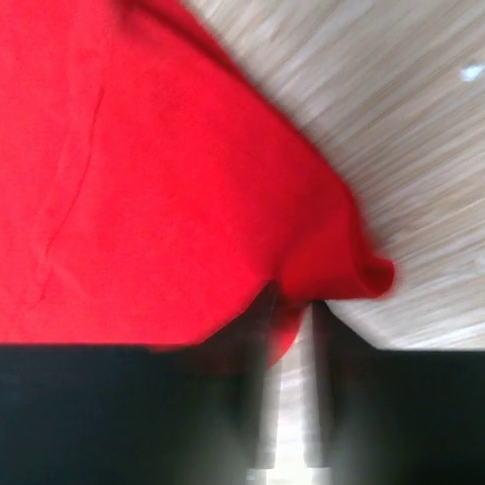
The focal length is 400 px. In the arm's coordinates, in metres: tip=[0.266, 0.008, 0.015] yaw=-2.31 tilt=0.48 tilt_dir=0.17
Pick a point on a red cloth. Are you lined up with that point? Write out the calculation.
Red cloth: pixel (143, 189)
Going straight down, the gripper lands at: (289, 289)
Offset right in the image ≈ -0.059 m
Offset up in the image ≈ 0.031 m
Image right, in the arm's axes = (cos(yaw), sin(yaw)) = (cos(-2.31), sin(-2.31)) = (-0.674, -0.739)
Image up, in the arm's axes = (-sin(yaw), cos(yaw)) = (0.739, -0.674)
Move = offset right × image right + offset up × image up = -0.059 × (-0.674, -0.739) + 0.031 × (0.739, -0.674) = (0.063, 0.023) m
Goal = tip + move = (0.266, 0.008) + (0.063, 0.023) = (0.329, 0.031) m
Distance to move = √(0.063² + 0.023²) = 0.067 m
Lined up (within 0.02 m)? 0.067 ≥ 0.02, so no
